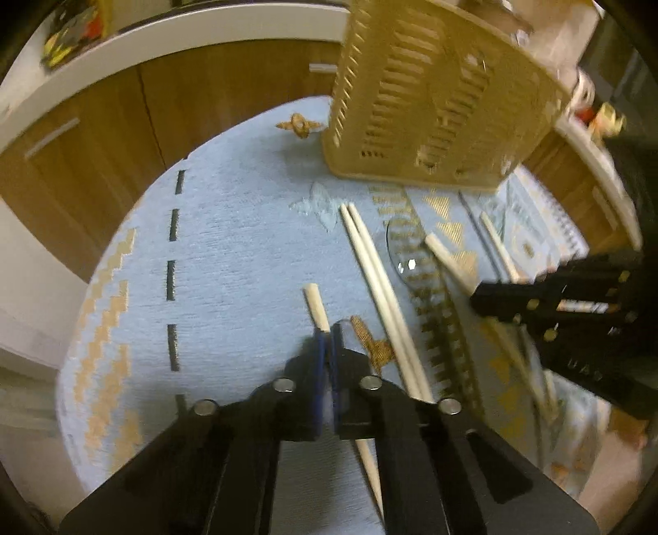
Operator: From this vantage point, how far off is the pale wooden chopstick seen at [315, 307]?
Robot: 13.6 cm.
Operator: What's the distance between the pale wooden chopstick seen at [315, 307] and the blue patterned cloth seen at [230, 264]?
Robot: 5.5 cm.
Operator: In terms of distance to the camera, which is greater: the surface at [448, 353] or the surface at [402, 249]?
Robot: The surface at [402, 249].
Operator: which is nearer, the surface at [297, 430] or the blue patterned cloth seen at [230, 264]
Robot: The surface at [297, 430].
